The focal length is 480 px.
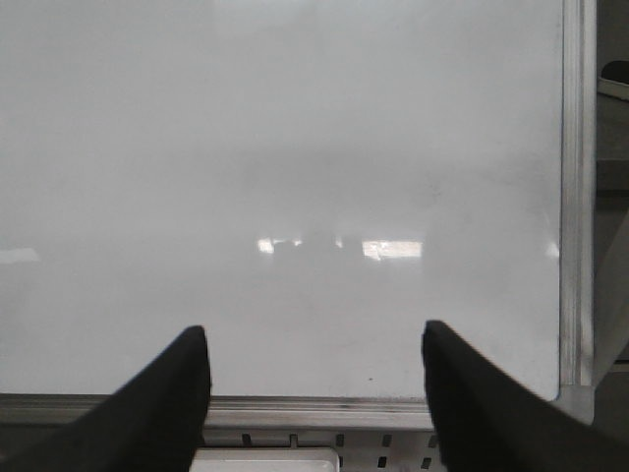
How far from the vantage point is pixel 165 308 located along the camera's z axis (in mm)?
300

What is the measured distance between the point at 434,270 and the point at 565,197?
0.089m

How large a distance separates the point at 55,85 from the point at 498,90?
0.267 metres

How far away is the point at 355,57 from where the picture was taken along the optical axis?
291 millimetres

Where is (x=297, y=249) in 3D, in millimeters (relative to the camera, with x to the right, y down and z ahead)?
(-13, 15, 298)

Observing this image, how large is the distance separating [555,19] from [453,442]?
0.278 m

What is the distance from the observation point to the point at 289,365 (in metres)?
0.301

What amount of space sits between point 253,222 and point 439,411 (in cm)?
20.9

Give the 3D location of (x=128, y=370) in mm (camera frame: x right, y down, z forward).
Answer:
(-118, 90, 302)

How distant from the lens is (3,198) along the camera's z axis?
0.977 feet

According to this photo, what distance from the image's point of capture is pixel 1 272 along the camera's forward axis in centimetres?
30.0

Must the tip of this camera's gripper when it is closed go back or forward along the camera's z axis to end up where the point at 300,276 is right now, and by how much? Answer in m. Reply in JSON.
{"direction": "forward", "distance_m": 0.181}

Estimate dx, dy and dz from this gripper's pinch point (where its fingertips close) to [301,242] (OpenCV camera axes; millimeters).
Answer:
(-11, -22, 180)

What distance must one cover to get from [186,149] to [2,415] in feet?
0.661

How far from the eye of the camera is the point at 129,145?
29.6cm

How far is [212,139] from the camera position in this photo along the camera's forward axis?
0.968 feet

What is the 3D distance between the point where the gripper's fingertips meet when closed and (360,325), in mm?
186

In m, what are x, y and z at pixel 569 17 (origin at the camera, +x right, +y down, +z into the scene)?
(0.149, -0.124, 0.289)

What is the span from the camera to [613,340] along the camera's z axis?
0.295 meters

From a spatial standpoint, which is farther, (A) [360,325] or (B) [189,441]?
(A) [360,325]

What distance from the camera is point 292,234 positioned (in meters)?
0.297

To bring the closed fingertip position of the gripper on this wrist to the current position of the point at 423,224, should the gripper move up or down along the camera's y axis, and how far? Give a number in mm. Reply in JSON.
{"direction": "up", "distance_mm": 32}

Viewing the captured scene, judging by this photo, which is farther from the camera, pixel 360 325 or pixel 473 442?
pixel 360 325

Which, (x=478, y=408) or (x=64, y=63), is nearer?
(x=478, y=408)
